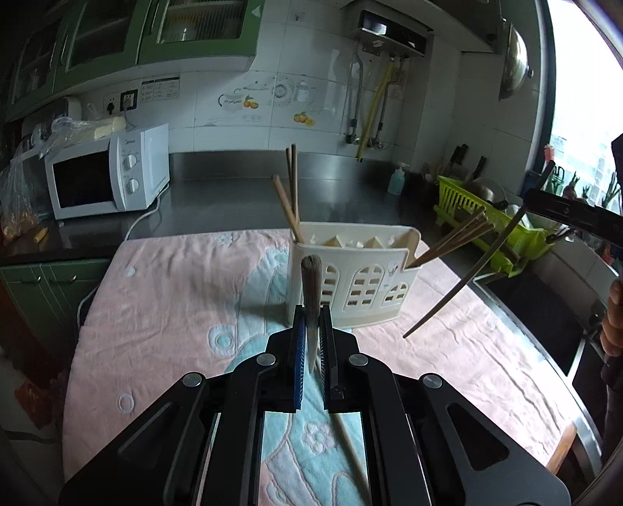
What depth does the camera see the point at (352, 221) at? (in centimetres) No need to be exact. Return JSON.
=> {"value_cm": 74}
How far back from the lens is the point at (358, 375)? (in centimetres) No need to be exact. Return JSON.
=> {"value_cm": 7}
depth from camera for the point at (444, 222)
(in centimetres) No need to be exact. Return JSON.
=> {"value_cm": 83}
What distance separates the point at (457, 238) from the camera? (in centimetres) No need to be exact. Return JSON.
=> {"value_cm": 29}
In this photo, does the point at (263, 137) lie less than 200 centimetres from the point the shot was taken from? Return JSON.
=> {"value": true}
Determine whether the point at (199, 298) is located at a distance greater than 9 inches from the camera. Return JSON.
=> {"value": true}
